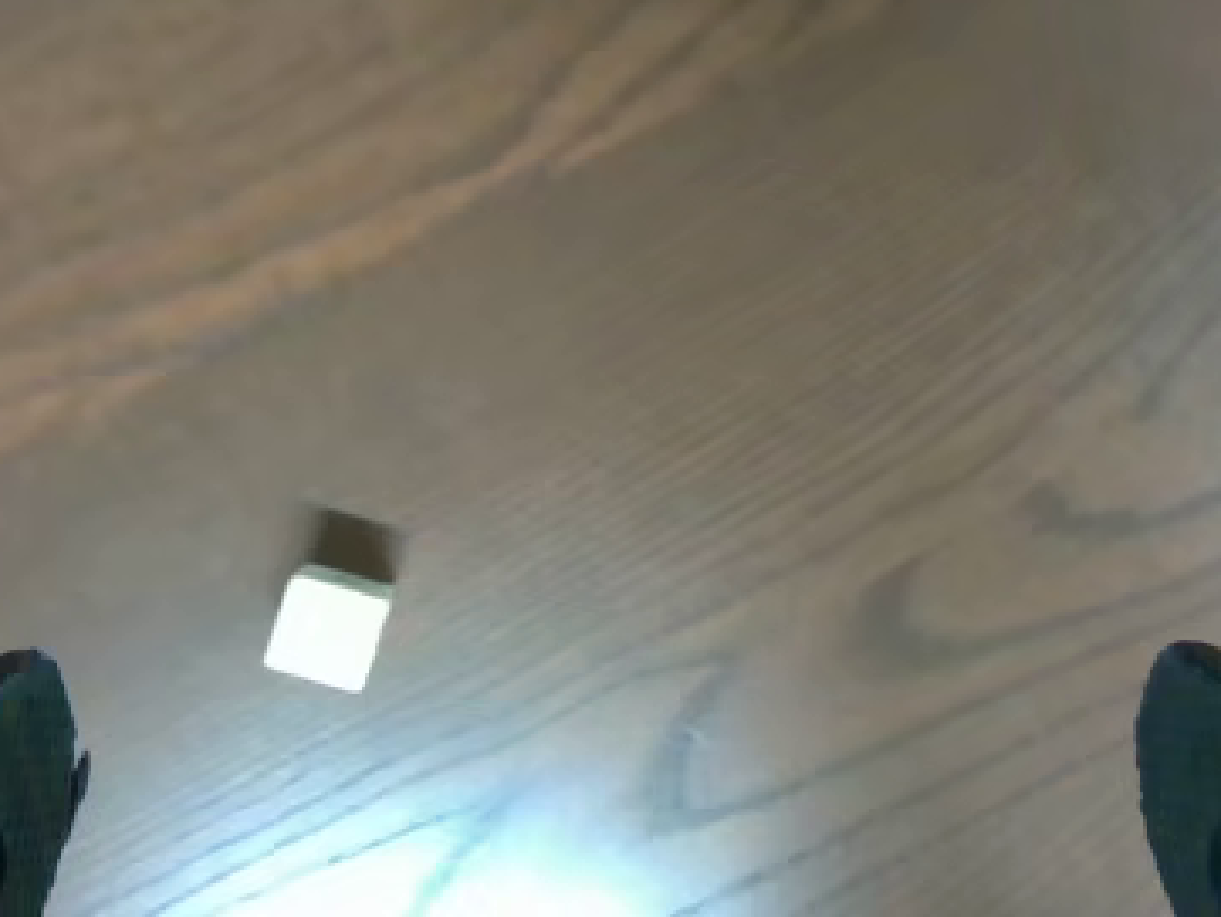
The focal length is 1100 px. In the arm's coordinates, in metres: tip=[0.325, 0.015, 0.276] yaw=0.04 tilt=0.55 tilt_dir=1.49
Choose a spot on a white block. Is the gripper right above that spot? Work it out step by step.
White block: at (323, 641)
Going straight down, the gripper lands at: (529, 530)
Gap right in the picture ≈ -0.064 m
Gap up in the picture ≈ -0.032 m
Picture right, in the arm's axes = (cos(yaw), sin(yaw)) = (cos(0.04), sin(0.04)) = (0.999, 0.040)
Picture up, in the arm's axes = (-sin(yaw), cos(yaw)) = (-0.040, 0.999)
Move = gap right * picture right + gap up * picture up = -0.064 * (0.999, 0.040) + (-0.032) * (-0.040, 0.999) = (-0.063, -0.035) m
Target = tip + move = (0.325, 0.015) + (-0.063, -0.035) = (0.262, -0.020) m
Distance to move = sqrt((-0.063)^2 + (-0.035)^2) = 0.072 m
Lined up (within 0.02 m)? 0.072 >= 0.02, so no
